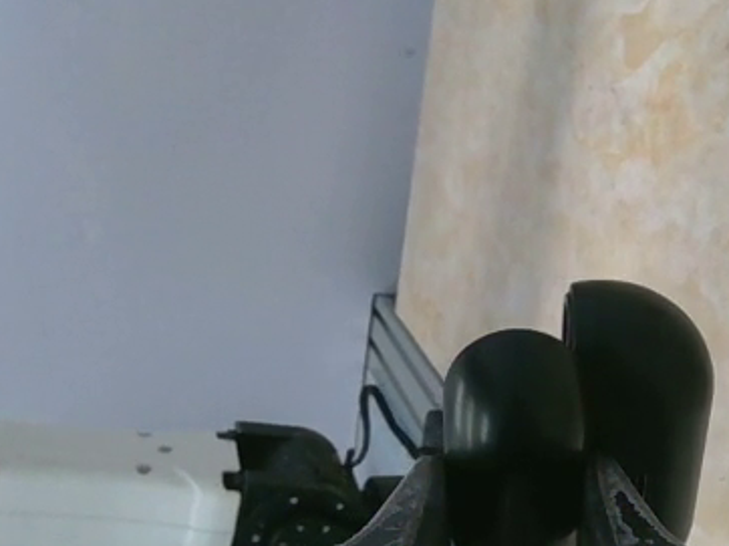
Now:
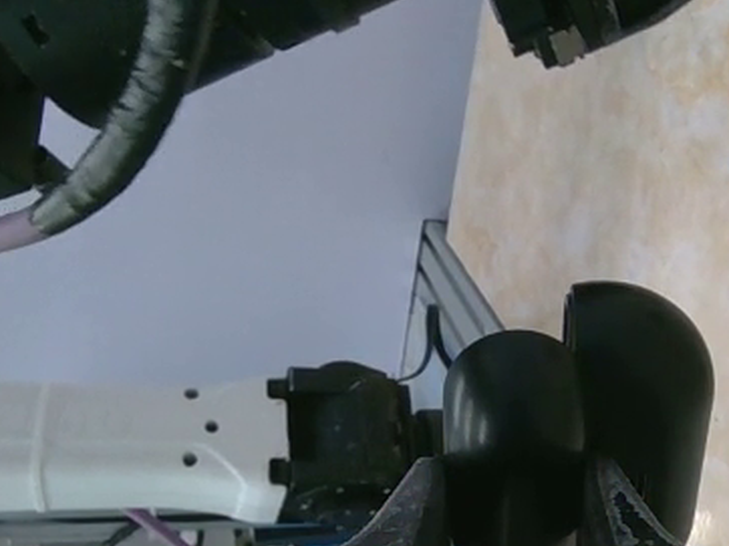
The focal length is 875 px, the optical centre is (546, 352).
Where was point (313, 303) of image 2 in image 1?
[264, 379]
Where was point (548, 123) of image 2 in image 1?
[488, 194]
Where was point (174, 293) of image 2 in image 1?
[123, 374]
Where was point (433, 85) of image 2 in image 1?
[379, 163]
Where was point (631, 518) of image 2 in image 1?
on the gripper
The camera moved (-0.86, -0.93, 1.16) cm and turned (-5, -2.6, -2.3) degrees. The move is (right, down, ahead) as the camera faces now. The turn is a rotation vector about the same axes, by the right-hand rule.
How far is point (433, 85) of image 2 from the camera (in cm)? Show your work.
Match in image 1: (379, 163)
Lens distortion: small
Corrected for the turn = (379, 163) rotated by (5, 2.6, 2.3) degrees = (426, 77)
Parallax in y = 77 - 85 = -8 px, too small to triangulate
Depth by eye ~ 71.9 cm
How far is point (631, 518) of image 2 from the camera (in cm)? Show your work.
Match in image 1: it moves with the camera, so can't triangulate
Depth by eye ~ 11.2 cm
